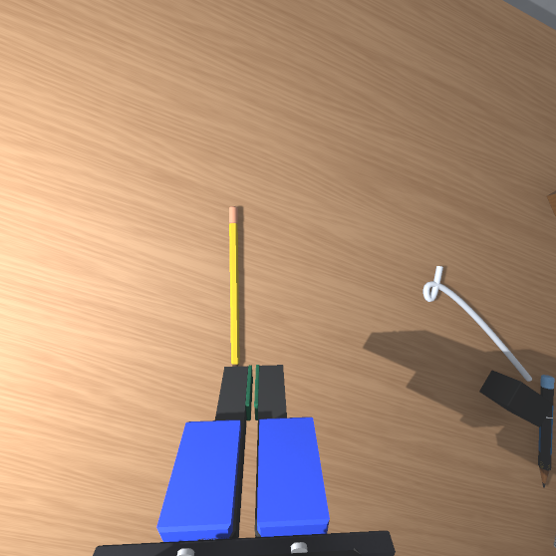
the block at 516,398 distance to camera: 25.4 cm
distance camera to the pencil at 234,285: 23.9 cm
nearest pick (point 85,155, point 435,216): point 85,155
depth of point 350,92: 25.6 cm
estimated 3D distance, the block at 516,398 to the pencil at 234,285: 28.1 cm
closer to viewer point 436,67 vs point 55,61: point 55,61
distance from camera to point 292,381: 25.6 cm
